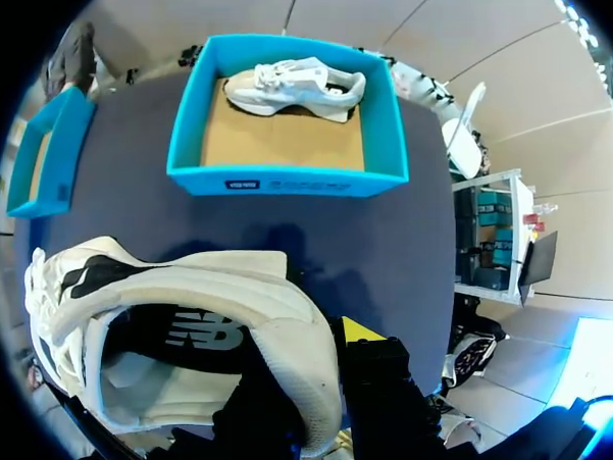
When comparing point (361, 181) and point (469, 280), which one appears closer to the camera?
point (361, 181)

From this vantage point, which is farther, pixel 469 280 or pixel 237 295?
pixel 469 280

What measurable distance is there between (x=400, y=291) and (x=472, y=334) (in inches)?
43.16

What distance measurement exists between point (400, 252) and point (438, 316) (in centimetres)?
25.2

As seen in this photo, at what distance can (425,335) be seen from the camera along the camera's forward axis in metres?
0.486

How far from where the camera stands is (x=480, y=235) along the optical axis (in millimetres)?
1103

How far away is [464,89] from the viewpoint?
1357 millimetres

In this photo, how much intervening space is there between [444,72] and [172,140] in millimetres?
2328

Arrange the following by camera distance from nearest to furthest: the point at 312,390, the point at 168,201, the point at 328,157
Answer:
the point at 312,390 → the point at 168,201 → the point at 328,157

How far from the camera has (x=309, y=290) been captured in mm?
419

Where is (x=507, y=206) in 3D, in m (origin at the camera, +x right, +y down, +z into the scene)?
(1.414, -0.192, 1.021)

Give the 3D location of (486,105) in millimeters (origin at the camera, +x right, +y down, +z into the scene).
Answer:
(1705, -1275, 1277)

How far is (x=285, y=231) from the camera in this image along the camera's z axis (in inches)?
16.32

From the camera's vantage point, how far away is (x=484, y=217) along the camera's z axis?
106.0 cm

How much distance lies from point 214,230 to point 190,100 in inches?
9.45

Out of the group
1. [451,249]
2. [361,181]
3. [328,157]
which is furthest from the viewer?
[451,249]

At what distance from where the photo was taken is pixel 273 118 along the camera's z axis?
0.417 m

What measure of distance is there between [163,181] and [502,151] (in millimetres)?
2634

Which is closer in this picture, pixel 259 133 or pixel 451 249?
pixel 259 133

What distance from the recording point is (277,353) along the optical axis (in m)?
0.065

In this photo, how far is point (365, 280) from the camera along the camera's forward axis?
44.9cm

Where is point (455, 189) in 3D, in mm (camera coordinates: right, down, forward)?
(1105, -323, 1312)

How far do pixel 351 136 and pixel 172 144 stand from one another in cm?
37.3
